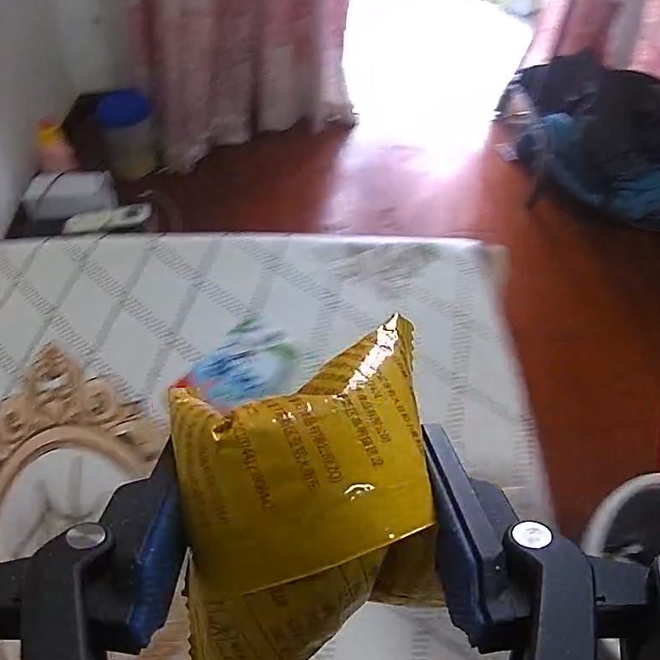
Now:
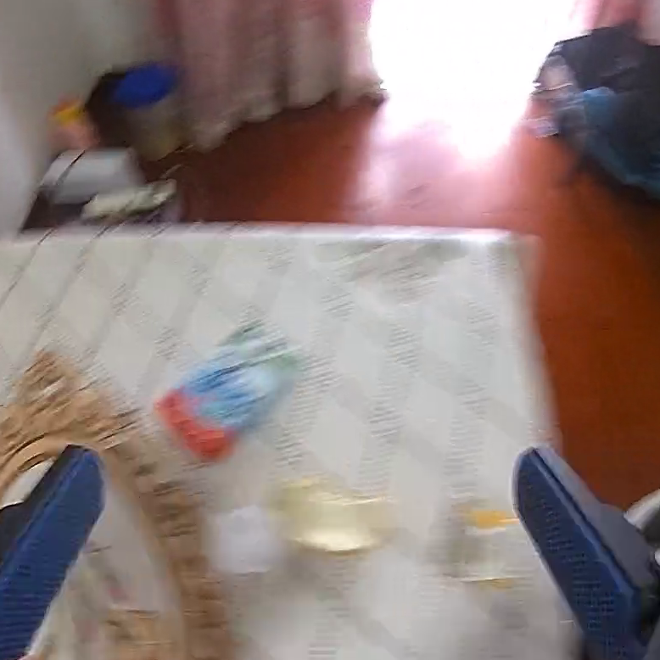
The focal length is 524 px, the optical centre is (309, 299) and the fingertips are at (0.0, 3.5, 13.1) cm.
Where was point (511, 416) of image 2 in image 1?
[495, 404]
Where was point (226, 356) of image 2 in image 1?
[232, 345]
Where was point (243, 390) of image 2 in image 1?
[251, 375]
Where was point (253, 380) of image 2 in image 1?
[258, 366]
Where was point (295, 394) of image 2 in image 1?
[296, 381]
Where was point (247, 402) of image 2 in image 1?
[254, 386]
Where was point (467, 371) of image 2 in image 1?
[454, 360]
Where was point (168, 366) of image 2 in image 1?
[170, 359]
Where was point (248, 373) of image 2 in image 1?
[254, 360]
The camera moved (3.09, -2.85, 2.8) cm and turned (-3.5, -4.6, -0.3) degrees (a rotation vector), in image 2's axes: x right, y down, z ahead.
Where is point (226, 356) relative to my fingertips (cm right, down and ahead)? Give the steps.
Match in image 1: (232, 345)
Lens distortion: small
With the camera's turn undone = (232, 345) rotated by (3.5, 4.6, 0.3) degrees = (275, 312)
Parallax in x = 275 - 226 = 49 px
Pixels from centre = 275 - 309 = -34 px
Depth = (focal length * move right - pixels from centre * move ahead) / parallax = (524 * 3.09 - (-34) * 2.8) / 49 = (1619.16 - (-95.2)) / 49 = 1714.36 / 49 = 35.0 cm
Right of the camera ~ -5.7 cm
Down from the camera ~ 3.9 cm
From the fingertips = (right, down, depth) - fingertips = (-5.7, 3.9, 35.0) - (0.0, 3.5, 13.1) = (-5.7, 0.4, 21.9) cm
Is that point where the fingertips would close? no
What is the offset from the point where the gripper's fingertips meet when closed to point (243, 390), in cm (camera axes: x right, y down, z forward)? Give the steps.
Match in image 1: (251, 375)
Lens distortion: small
With the camera's turn undone = (251, 375) rotated by (3.5, 4.6, 0.3) degrees = (293, 342)
Parallax in x = 293 - 243 = 50 px
Pixels from centre = 293 - 309 = -16 px
Depth = (focal length * move right - pixels from centre * move ahead) / parallax = (524 * 3.09 - (-16) * 2.8) / 50 = (1619.16 - (-44.8)) / 50 = 1663.96 / 50 = 33.3 cm
Right of the camera = (x - centre x) * depth / focal length = (243 - 309) * 33.3 / 524 = -4.2 cm
Down from the camera = (y - centre y) * depth / focal length = (390 - 299) * 33.3 / 524 = 5.8 cm
From the fingertips = (right, down, depth) - fingertips = (-4.2, 5.8, 33.3) - (0.0, 3.5, 13.1) = (-4.2, 2.3, 20.2) cm
Is that point where the fingertips would close? no
